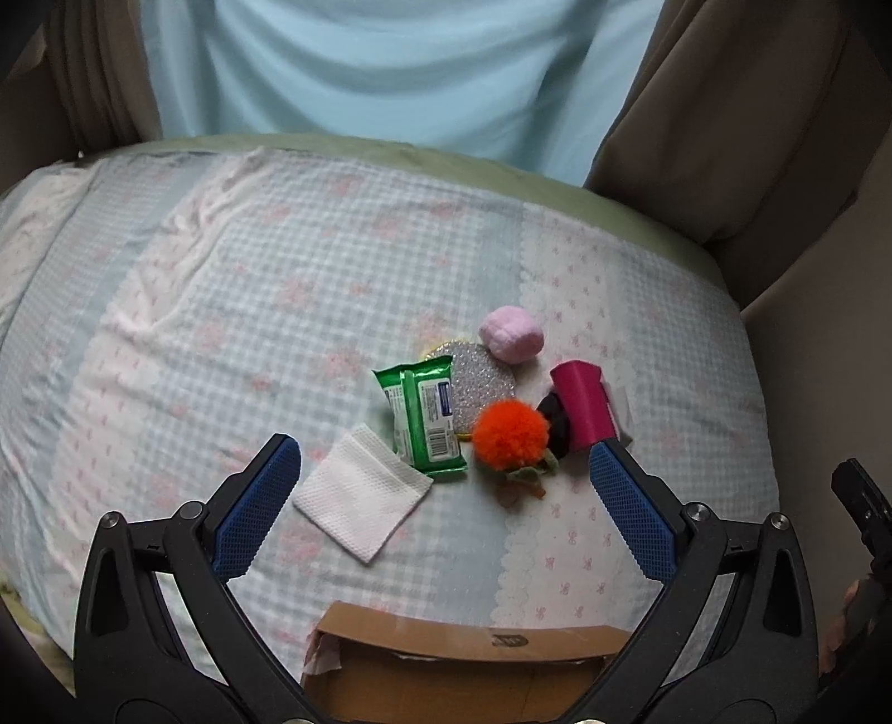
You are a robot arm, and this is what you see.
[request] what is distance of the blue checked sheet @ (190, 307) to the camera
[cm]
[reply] 34.9 cm
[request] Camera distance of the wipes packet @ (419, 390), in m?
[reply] 0.316 m
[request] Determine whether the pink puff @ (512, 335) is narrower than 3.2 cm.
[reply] no
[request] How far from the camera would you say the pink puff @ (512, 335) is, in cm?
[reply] 35.2 cm
